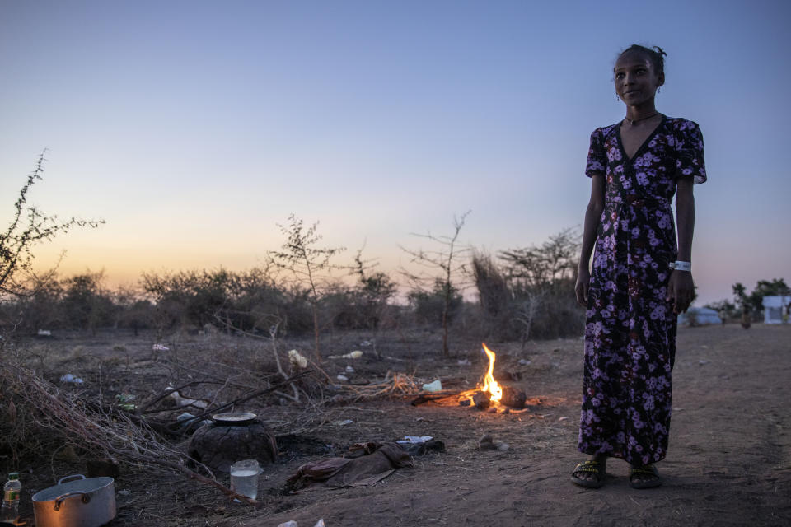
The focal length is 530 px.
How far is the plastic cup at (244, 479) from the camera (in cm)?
317.2
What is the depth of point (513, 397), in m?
5.820
